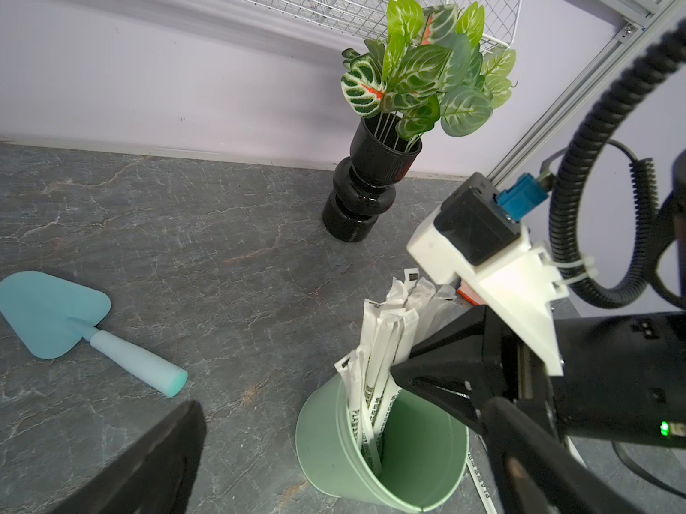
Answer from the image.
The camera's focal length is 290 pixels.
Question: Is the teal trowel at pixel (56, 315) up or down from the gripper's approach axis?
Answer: down

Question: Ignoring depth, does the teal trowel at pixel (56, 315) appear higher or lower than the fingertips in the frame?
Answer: higher

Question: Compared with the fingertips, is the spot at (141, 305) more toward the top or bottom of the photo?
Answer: top

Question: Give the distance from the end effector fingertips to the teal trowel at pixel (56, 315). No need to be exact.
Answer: 35 centimeters

